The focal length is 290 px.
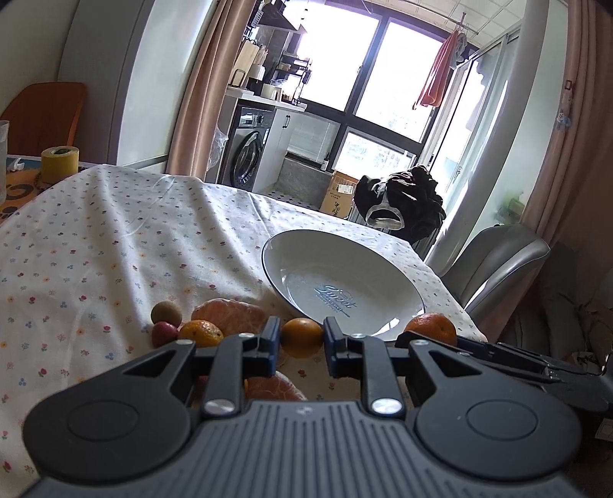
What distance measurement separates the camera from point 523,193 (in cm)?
106.9

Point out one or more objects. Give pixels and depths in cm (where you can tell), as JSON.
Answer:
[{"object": "white bowl", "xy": [356, 264], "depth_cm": 40.3}, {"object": "yellow tape roll", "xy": [59, 166]}, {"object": "small red fruit", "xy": [164, 332], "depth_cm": 19.8}, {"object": "brown kiwi-like fruit", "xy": [166, 313], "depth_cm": 21.4}, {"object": "grey chair", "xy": [498, 264]}]

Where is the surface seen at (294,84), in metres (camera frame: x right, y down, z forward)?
(-0.091, -1.703, 2.472)

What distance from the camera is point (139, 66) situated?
2.225 feet

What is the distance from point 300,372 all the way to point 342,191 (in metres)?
2.38

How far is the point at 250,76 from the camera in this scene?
180.5 cm

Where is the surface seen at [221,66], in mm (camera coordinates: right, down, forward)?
(-367, -850, 1030)

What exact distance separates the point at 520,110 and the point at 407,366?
146.3cm

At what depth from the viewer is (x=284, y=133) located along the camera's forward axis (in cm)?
244.1

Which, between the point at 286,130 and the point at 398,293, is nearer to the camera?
the point at 398,293

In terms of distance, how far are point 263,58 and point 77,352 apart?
2831 mm

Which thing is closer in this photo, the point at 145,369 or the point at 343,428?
the point at 343,428

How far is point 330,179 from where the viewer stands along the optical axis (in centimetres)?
272.3

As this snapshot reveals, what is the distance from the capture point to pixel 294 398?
189 mm

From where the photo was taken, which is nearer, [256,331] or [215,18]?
[256,331]

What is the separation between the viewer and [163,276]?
277 mm

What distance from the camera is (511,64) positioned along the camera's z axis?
38.89 inches

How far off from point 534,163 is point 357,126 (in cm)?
191.5
